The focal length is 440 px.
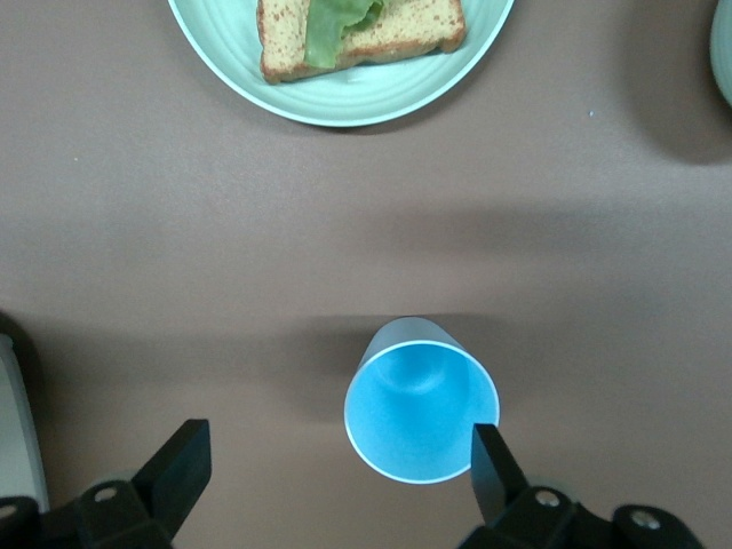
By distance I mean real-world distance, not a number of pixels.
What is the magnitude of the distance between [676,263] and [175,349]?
0.338 meters

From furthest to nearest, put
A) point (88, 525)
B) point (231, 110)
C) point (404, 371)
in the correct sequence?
point (404, 371)
point (231, 110)
point (88, 525)

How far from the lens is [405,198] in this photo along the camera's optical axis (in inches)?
11.09

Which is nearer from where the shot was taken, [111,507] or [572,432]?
[111,507]

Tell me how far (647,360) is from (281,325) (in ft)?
0.816

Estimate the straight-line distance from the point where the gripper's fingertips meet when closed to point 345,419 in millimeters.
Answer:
60

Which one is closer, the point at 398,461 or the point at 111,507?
the point at 111,507

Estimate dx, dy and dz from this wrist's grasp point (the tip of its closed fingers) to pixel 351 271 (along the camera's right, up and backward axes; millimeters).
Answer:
(-1, 67, -127)

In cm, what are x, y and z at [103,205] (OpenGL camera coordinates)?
(-17.3, 4.8, -28.6)

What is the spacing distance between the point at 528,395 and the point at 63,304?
32.4cm

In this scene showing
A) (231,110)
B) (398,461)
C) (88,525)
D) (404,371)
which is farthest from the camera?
(404,371)

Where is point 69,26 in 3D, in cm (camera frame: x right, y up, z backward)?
(-18.2, 15.3, -26.6)

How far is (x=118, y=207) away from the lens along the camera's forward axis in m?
0.286

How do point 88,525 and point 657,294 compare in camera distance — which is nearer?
point 88,525

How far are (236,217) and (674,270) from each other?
28.7 centimetres

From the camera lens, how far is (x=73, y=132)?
0.912ft

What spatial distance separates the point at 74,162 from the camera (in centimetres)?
28.1

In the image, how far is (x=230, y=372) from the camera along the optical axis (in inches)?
12.03

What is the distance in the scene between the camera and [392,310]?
0.970 ft

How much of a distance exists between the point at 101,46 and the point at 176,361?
205 mm

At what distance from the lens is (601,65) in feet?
0.868

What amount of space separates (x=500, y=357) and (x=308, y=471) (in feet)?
0.523

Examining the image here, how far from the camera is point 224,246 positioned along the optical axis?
11.40 inches

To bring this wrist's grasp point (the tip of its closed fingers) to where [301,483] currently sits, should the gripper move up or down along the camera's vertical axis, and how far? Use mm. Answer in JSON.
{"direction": "down", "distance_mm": 86}

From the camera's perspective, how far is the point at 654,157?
27.4 cm

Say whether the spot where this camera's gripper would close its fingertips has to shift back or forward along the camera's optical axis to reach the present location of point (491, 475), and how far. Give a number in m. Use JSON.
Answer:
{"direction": "back", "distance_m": 0.040}

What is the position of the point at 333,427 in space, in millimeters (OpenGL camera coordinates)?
(-26, -104, -312)
